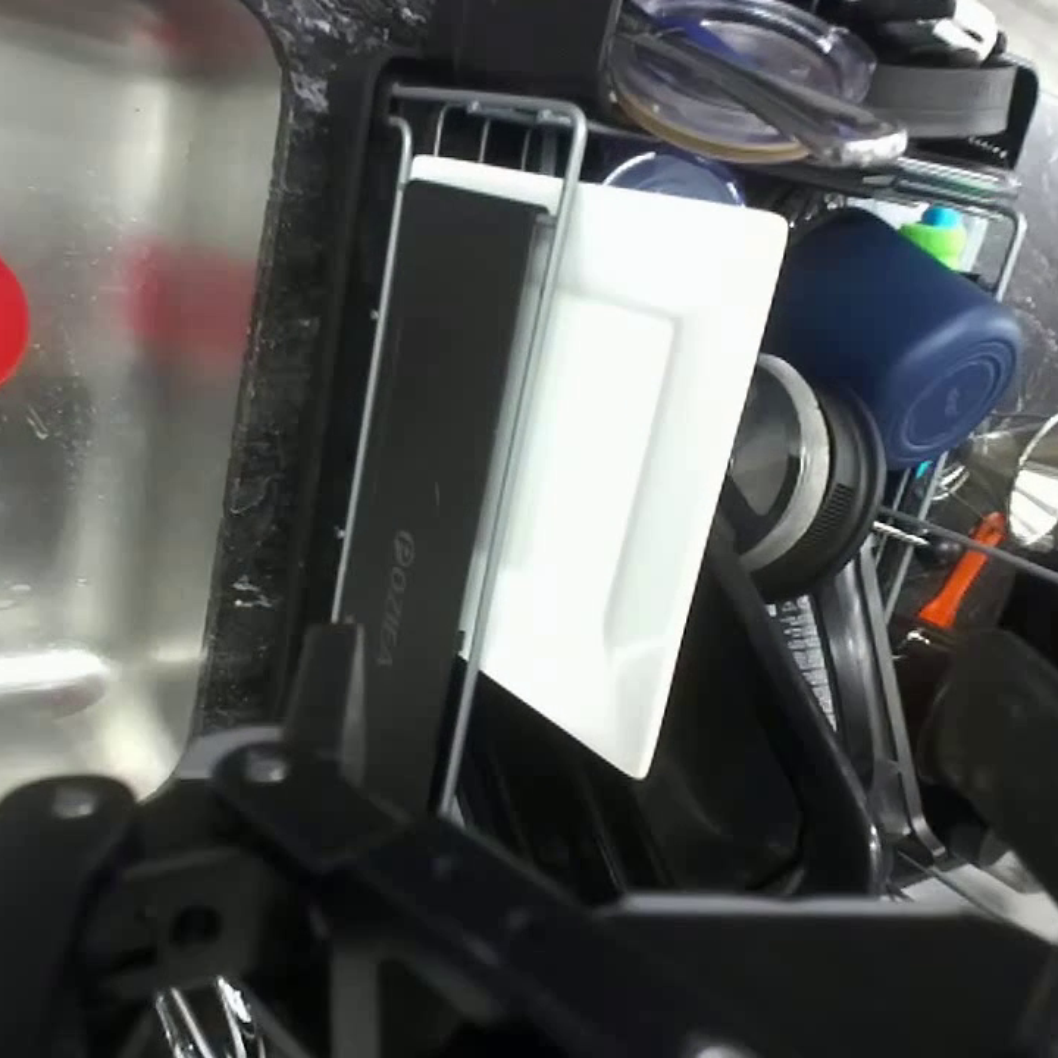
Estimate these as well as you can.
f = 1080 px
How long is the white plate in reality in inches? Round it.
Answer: 7
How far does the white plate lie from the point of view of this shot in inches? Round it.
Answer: 13
